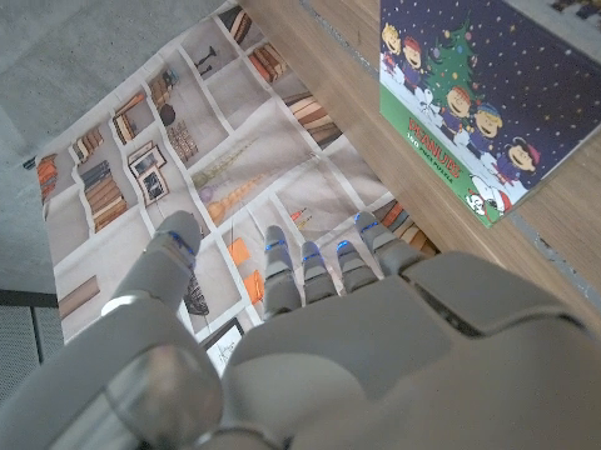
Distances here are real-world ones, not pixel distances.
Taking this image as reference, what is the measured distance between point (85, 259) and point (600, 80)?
3.144 feet

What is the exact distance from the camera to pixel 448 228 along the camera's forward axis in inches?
17.13

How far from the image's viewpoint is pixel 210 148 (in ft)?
2.549

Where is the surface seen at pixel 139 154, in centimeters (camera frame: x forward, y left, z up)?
(83.9, 46.4, 18.8)

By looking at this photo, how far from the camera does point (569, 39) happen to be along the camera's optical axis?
11.1cm

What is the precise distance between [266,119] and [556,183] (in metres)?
0.654

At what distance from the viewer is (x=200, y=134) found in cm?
79.2

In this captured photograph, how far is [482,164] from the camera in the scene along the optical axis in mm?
196

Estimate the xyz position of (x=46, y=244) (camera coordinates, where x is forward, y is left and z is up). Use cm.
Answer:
(129.0, 111.6, -8.0)

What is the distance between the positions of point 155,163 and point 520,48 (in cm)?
85.4

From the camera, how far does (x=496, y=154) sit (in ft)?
0.586

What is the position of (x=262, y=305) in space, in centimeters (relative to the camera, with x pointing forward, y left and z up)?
(57.8, 7.7, -15.3)

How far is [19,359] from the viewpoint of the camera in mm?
1265

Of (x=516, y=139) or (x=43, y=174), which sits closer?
(x=516, y=139)

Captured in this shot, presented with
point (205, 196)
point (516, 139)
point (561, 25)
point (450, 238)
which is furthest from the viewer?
point (205, 196)

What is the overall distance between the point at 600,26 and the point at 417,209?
41.7 centimetres

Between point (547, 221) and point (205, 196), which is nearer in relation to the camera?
point (547, 221)

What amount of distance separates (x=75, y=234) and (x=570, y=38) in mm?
1016

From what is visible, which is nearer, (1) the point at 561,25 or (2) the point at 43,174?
(1) the point at 561,25

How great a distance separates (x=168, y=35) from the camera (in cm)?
94.8

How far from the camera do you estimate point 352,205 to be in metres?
0.614

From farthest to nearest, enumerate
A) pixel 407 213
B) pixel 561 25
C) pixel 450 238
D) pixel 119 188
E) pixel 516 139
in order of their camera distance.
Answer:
pixel 119 188 → pixel 407 213 → pixel 450 238 → pixel 516 139 → pixel 561 25

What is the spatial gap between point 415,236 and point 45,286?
1798 mm
